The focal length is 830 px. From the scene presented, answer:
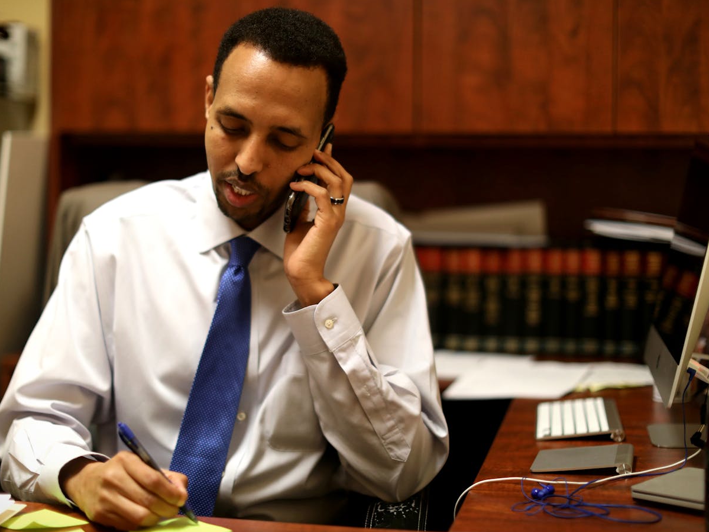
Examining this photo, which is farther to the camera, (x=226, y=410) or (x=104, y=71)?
(x=104, y=71)

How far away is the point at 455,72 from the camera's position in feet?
7.21

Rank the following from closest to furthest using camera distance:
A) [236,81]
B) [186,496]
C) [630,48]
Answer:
[186,496] < [236,81] < [630,48]

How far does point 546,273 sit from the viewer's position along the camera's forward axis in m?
2.28

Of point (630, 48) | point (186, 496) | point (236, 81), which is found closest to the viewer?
point (186, 496)

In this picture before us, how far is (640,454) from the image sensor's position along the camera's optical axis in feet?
4.25

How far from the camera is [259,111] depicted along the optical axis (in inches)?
51.2

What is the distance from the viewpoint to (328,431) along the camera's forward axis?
136 centimetres

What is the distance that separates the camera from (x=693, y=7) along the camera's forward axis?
2063 mm

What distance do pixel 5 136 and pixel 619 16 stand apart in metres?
1.60

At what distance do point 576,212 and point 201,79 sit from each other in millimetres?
1154

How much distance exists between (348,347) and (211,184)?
1.36ft

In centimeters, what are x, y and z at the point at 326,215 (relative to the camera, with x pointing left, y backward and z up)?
(5, -137, 8)

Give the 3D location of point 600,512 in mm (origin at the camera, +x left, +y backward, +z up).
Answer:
(-304, -1034, -304)

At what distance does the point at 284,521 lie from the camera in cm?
138

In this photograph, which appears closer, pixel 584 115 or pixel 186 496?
pixel 186 496

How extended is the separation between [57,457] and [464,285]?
4.58 ft

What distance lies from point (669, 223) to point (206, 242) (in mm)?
1331

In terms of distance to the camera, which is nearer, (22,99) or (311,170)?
(311,170)

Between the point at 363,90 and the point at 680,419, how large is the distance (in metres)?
1.18

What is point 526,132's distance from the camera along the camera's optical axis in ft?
7.16

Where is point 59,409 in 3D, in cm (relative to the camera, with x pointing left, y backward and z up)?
(47, -132, -23)

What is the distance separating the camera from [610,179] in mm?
2452
